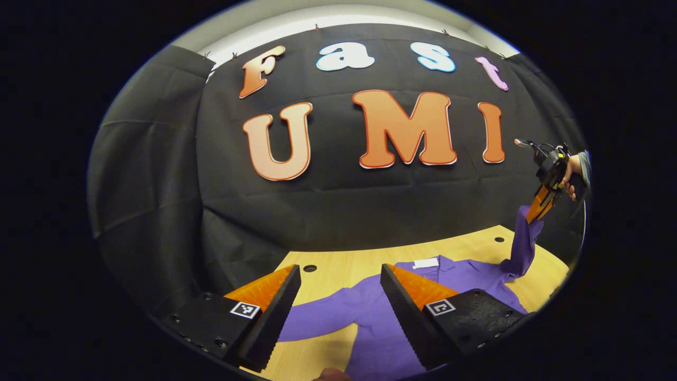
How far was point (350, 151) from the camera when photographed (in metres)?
0.579

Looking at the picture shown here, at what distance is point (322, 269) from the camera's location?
0.622 meters

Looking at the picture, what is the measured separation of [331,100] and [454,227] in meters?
0.803

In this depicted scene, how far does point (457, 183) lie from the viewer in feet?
1.865

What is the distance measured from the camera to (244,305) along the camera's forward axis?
66 millimetres

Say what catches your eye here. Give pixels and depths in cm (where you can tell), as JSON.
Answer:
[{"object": "sleeve", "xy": [523, 248]}, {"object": "shirt", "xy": [375, 312], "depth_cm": 34.8}]

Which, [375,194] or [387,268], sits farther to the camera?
[375,194]

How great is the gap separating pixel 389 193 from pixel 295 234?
464mm

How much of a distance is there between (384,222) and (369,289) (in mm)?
313

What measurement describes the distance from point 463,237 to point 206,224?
1307 mm

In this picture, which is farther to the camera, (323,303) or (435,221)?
(435,221)

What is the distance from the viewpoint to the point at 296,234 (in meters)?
0.748

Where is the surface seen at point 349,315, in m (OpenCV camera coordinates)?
(0.031, 0.371, 0.349)

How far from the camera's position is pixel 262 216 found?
2.354 feet

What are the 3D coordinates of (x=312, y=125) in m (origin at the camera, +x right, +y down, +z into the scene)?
(-0.091, -0.286, 0.568)

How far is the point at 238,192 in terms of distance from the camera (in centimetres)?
68.8

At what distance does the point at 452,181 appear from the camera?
56.6 centimetres
